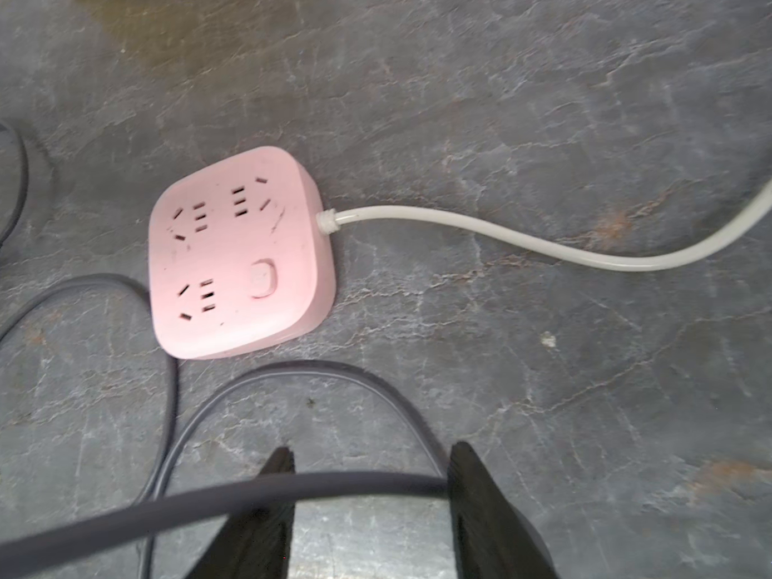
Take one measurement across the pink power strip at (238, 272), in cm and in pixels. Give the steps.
True size ≈ 9.9 cm
Opposite edges: (217, 162), (254, 350)
Apparent size = sqrt((254 - 217)^2 + (350 - 162)^2) = 192 px
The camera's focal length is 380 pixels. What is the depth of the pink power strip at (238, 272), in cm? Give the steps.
Depth = focal length * true size / apparent size = 380 * 9.9 / 192 = 19.6 cm
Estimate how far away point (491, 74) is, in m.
0.21
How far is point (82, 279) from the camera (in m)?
0.26
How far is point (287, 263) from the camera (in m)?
0.18
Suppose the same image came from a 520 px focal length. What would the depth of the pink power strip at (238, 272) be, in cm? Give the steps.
Depth = focal length * true size / apparent size = 520 * 9.9 / 192 = 26.8 cm
